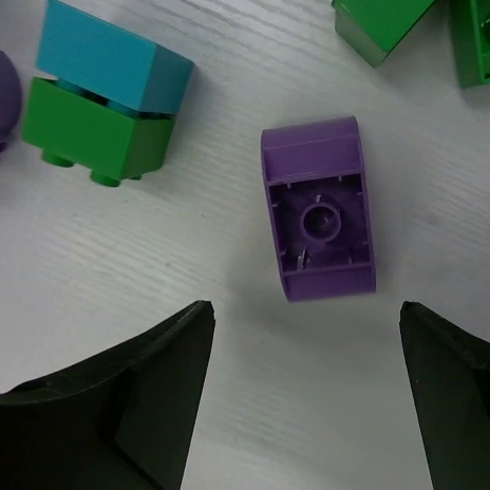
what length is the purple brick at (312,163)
About 58 millimeters.
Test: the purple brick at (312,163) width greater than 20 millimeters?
Yep.
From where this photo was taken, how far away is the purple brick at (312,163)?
About 128 millimeters.
